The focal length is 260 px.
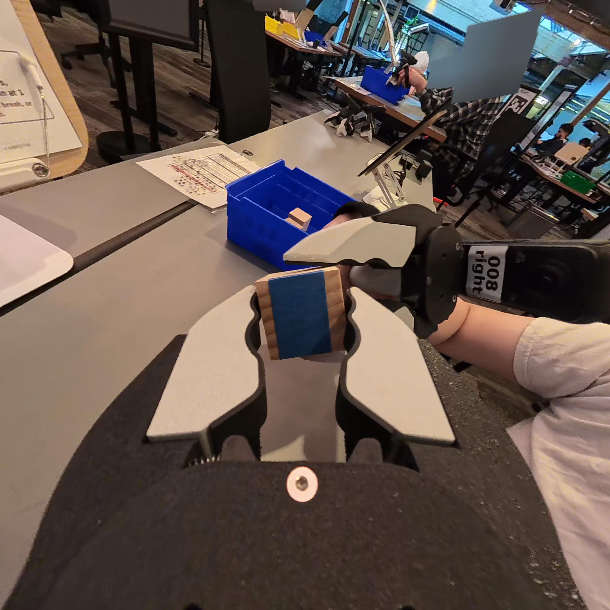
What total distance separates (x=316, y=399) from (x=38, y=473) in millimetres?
271

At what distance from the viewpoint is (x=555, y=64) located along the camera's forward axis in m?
4.626

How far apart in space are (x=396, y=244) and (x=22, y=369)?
1.197ft

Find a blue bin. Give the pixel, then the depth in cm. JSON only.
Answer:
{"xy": [251, 211], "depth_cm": 41.4}

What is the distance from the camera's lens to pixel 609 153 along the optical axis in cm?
408.2

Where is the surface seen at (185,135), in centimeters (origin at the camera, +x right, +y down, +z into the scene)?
(-103.9, -146.6, 221.8)

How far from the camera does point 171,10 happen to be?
634 millimetres

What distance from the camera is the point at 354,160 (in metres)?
1.141

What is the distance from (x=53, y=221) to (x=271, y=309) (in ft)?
1.495

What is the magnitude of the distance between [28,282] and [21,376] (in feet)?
0.399

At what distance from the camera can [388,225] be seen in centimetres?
15.2

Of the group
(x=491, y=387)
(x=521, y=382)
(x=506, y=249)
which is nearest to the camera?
(x=506, y=249)

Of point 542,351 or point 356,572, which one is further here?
point 542,351

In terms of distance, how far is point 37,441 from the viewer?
22.6cm

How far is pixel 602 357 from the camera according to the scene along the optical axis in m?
0.292

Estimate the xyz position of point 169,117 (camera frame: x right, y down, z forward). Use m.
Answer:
(-1.238, -1.707, 2.332)

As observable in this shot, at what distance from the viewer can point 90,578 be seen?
0.038 meters

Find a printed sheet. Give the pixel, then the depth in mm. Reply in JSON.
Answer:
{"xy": [204, 170], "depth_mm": 606}

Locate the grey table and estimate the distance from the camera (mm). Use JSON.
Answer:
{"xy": [115, 297], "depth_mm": 336}

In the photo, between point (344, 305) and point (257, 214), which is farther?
point (257, 214)
